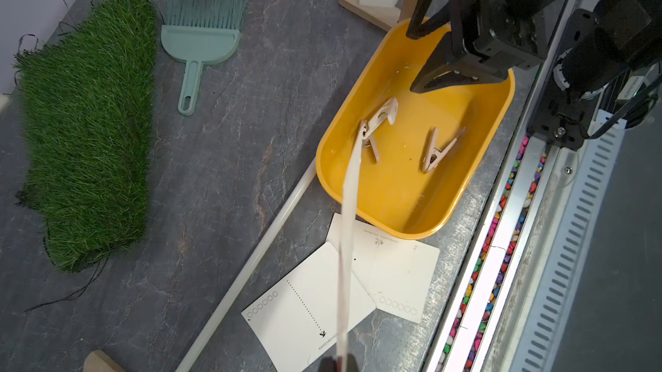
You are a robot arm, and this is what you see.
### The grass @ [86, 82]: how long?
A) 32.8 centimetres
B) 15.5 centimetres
A

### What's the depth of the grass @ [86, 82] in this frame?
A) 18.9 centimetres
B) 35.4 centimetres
B

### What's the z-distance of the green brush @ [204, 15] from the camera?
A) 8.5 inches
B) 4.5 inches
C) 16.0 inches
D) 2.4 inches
C

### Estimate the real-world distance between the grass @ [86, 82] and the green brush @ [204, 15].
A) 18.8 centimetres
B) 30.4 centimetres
A

